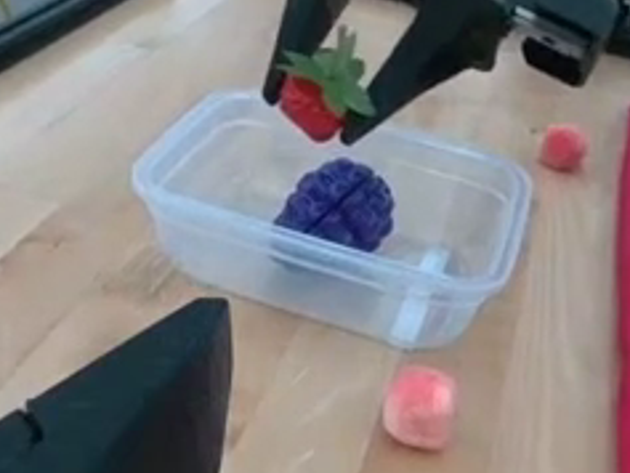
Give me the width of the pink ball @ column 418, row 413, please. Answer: roughly 2.6 centimeters
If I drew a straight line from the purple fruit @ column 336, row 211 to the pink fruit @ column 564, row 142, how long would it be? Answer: roughly 20.7 centimeters
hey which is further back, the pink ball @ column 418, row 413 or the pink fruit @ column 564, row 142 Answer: the pink fruit
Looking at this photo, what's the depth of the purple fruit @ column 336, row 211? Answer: roughly 39.8 centimeters
